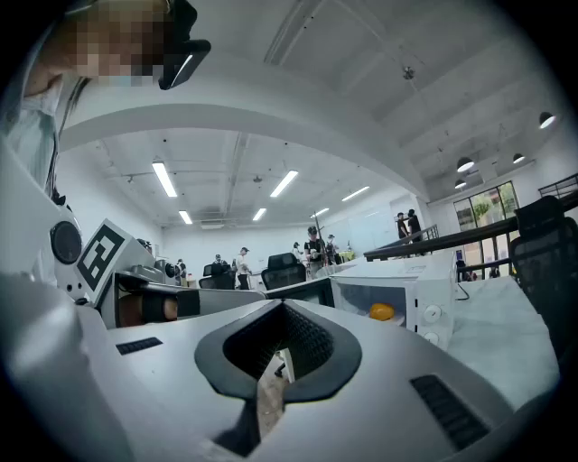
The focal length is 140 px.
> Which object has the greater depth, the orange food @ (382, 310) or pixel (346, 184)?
I'd go with pixel (346, 184).
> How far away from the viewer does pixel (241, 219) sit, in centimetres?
Approximately 549.3cm.
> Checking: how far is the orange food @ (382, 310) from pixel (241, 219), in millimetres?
5625mm
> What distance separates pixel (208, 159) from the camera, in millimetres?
About 2603mm.
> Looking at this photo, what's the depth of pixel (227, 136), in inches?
About 86.9in from the camera.
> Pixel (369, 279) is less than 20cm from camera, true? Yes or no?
No
